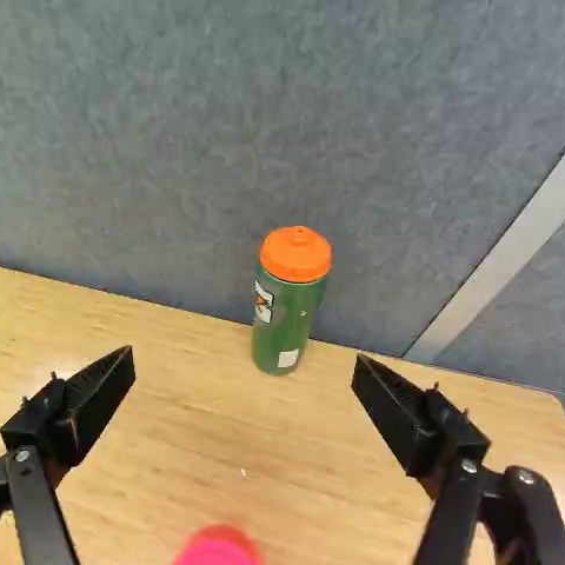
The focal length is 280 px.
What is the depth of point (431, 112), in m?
0.233
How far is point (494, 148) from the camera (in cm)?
23.8
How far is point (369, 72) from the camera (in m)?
0.225
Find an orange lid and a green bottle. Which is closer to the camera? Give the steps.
Orange lid: at (296, 254), depth ≈ 26.3 cm
Green bottle: at (286, 324), depth ≈ 31.1 cm
Depths: 26.3 < 31.1
Closer to the camera: orange lid
